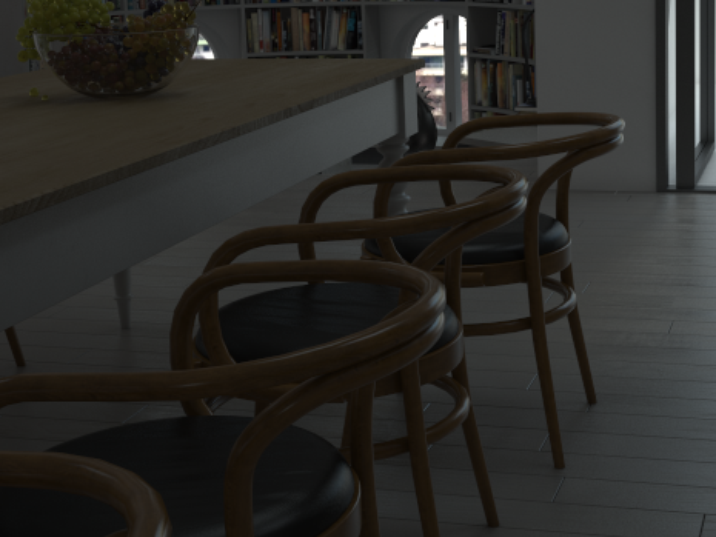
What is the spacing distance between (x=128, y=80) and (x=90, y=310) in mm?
1565

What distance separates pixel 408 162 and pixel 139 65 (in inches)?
24.4

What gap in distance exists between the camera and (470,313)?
13.6 feet

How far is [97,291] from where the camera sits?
464 centimetres

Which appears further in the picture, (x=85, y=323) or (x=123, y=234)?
(x=85, y=323)

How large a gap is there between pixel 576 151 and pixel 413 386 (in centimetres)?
80

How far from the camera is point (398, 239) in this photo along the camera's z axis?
3.01m

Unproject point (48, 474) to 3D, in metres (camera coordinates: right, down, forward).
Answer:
(-0.27, 0.18, 1.25)

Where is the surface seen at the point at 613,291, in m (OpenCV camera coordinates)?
(0.81, 0.08, 4.30)

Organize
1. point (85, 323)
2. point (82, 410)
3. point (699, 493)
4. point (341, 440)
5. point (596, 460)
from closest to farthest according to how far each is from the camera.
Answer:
point (699, 493), point (596, 460), point (341, 440), point (82, 410), point (85, 323)

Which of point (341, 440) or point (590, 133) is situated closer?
point (590, 133)

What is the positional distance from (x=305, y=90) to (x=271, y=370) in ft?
5.78

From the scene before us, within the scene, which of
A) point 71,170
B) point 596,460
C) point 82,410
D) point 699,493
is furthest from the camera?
point 82,410

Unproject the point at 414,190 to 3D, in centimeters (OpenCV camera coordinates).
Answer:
(25, -35, 608)

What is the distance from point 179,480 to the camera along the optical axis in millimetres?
1762

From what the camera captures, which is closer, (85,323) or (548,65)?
(85,323)

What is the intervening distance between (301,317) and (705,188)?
3698 millimetres

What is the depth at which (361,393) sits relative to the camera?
6.10ft

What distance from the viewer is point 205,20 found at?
35.7ft

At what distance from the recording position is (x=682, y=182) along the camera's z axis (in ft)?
19.0

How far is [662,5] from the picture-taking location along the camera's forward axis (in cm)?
558

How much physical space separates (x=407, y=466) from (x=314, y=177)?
3575mm

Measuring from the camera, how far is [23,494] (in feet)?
5.76
